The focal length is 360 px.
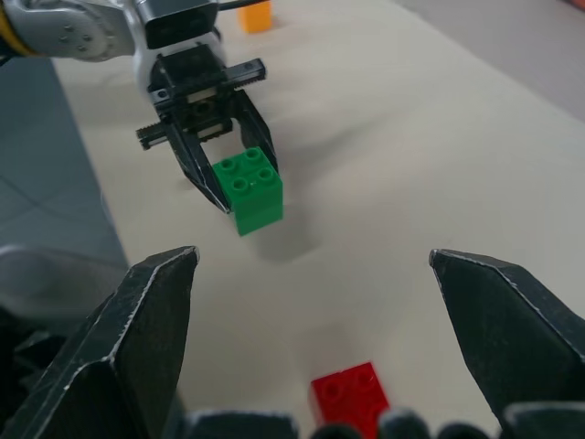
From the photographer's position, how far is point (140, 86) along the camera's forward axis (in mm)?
250

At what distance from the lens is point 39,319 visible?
0.369m

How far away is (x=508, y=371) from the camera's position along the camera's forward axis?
0.071 metres

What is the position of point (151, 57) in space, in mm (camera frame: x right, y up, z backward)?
(-90, 106, -235)

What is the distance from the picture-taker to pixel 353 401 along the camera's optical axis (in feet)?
0.546

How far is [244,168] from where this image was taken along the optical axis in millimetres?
212

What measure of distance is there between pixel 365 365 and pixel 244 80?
189 mm

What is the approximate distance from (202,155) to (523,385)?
0.192m

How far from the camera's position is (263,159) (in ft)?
0.702

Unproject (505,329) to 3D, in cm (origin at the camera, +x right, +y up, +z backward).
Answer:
(4.4, -2.2, -7.2)

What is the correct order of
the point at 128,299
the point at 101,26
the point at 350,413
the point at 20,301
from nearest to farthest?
the point at 128,299 → the point at 350,413 → the point at 101,26 → the point at 20,301

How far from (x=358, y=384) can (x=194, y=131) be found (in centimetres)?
18.7

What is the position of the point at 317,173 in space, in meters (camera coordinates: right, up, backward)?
(0.023, 0.035, -0.280)

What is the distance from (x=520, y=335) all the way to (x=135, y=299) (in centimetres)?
7.3

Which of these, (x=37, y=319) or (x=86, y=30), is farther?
(x=37, y=319)

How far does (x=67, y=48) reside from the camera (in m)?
0.286

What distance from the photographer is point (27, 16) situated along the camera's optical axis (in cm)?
26.6

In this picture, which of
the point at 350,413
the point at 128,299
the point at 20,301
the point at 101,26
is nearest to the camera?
the point at 128,299

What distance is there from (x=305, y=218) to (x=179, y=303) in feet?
0.583

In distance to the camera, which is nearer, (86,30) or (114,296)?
(114,296)

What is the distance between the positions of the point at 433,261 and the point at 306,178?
7.23 inches

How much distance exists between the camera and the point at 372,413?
0.163m

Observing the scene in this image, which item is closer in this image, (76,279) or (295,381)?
(295,381)
